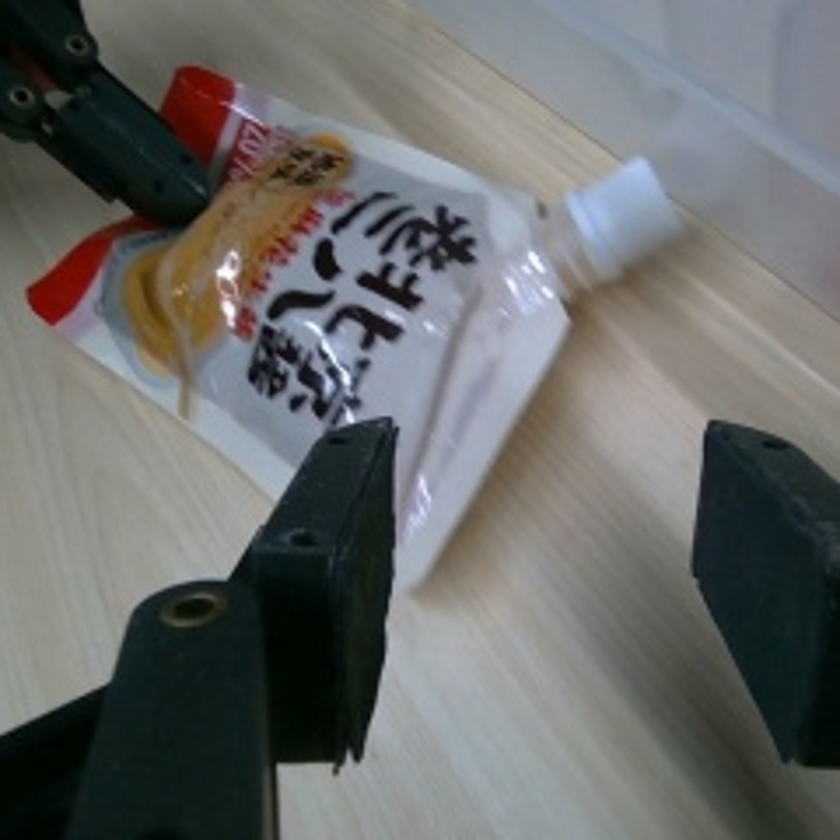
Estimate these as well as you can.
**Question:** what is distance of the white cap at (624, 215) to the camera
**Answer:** 15.4 cm

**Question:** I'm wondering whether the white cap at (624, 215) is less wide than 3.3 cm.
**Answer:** yes

